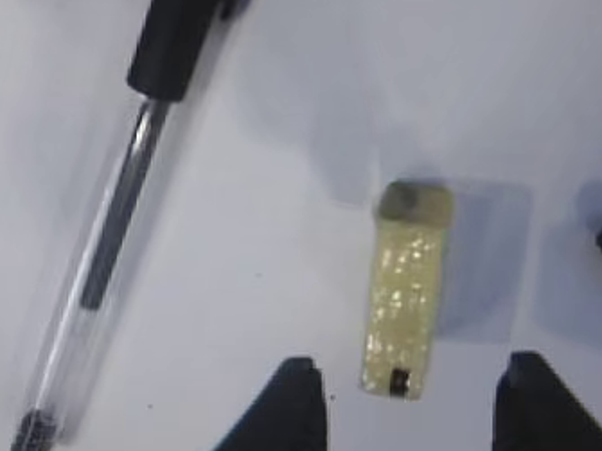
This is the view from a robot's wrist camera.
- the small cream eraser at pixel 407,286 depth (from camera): 145 mm
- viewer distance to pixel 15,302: 186 mm
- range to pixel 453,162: 157 mm
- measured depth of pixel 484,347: 168 mm
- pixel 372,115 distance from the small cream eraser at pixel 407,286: 32 mm
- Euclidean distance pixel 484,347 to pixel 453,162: 37 mm
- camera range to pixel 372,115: 157 mm
